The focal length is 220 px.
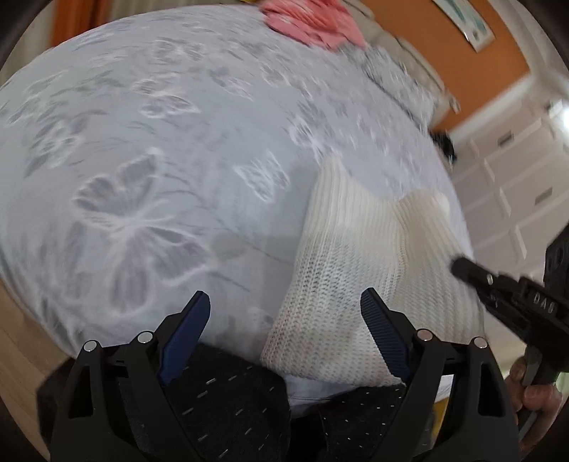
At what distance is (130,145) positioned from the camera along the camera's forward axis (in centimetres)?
18.4

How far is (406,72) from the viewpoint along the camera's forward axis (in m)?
1.139

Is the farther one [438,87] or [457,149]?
[457,149]

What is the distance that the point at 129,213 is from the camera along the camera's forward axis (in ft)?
0.538

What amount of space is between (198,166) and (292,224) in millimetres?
128

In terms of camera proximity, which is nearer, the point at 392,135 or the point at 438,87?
the point at 392,135

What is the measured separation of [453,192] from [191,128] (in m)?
1.370

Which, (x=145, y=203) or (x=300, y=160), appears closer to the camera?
(x=145, y=203)

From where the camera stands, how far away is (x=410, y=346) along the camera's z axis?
64mm

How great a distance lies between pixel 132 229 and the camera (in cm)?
16.1

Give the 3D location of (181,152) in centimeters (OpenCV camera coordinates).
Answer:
(-11.6, -8.8, 21.6)

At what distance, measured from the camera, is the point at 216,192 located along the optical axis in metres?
0.221

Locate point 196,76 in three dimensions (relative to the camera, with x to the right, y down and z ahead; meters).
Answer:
(-0.148, -0.261, 0.280)

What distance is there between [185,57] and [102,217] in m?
0.352

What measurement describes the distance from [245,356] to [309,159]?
287 millimetres

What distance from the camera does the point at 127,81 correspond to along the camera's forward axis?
206 millimetres

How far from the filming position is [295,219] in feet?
0.868
